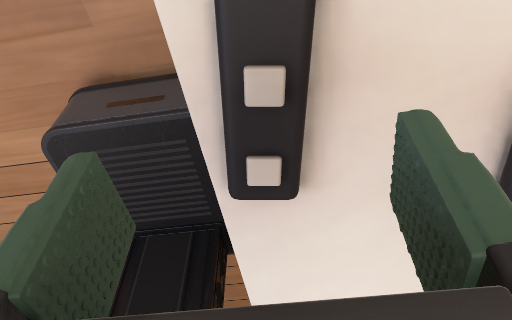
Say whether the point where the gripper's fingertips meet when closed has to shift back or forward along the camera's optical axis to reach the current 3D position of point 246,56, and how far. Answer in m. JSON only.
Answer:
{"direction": "forward", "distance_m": 0.048}

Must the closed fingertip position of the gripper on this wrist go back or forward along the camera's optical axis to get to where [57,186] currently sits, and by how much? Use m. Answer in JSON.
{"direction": "back", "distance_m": 0.020}

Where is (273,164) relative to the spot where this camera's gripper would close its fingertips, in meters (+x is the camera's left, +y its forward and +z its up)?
(-0.012, 0.085, 0.003)

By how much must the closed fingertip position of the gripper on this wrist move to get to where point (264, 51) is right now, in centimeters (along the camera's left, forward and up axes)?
(-0.6, 4.7, 5.6)

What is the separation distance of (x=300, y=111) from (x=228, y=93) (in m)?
0.038

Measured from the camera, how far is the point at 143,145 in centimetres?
87.3

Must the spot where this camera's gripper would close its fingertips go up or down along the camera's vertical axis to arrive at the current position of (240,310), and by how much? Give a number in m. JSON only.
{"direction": "down", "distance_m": 0.020}

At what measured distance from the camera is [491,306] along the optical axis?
2.34 inches

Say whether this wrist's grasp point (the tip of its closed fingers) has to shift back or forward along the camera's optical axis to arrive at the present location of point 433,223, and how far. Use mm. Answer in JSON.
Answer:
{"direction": "back", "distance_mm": 39}

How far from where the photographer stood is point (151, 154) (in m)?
0.890

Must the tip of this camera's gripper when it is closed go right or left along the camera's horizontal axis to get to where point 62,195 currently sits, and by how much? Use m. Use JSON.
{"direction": "left", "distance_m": 0.053}

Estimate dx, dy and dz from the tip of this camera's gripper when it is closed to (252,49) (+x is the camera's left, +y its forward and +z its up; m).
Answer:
(0.000, 0.046, 0.056)

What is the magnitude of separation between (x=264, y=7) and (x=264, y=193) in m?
0.112

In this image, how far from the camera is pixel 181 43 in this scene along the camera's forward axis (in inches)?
7.49

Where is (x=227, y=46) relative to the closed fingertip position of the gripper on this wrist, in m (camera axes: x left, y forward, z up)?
(0.011, 0.046, 0.058)

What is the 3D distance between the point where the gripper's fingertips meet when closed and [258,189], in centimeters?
10.4

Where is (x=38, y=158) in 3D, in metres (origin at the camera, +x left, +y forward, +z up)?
(0.696, 1.231, 0.005)

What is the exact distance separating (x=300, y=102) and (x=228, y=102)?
37 millimetres

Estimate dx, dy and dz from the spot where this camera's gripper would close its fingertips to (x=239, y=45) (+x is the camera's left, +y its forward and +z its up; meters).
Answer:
(0.006, 0.045, 0.058)

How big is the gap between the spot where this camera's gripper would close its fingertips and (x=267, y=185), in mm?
97
